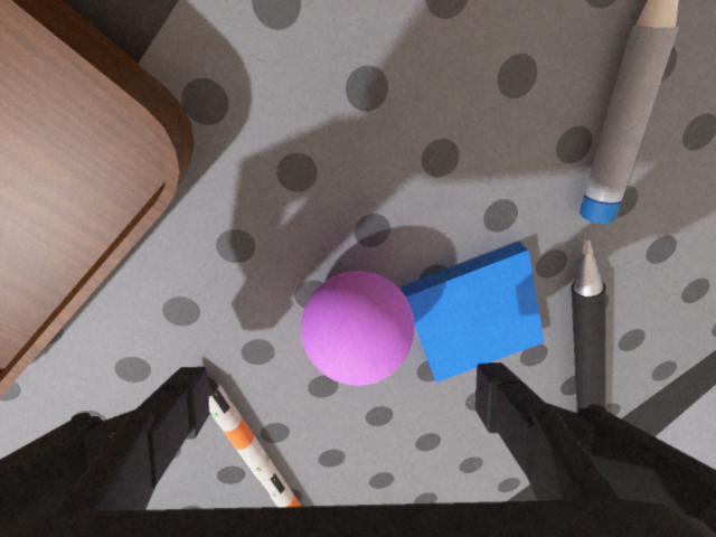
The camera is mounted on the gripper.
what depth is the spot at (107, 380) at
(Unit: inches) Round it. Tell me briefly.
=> The spot at (107, 380) is at a depth of 8 inches.
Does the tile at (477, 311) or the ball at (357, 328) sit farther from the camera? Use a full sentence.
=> Between the tile at (477, 311) and the ball at (357, 328), the object deeper in the scene is the tile.
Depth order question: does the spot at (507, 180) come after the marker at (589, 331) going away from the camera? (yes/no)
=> No
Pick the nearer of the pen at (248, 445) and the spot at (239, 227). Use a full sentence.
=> Checking the pen at (248, 445) against the spot at (239, 227), the one with less depth is the spot at (239, 227).
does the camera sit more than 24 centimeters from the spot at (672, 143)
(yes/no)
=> No
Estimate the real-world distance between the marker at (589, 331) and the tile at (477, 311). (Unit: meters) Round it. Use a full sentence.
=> As the crow flies, the marker at (589, 331) to the tile at (477, 311) is 0.05 meters.
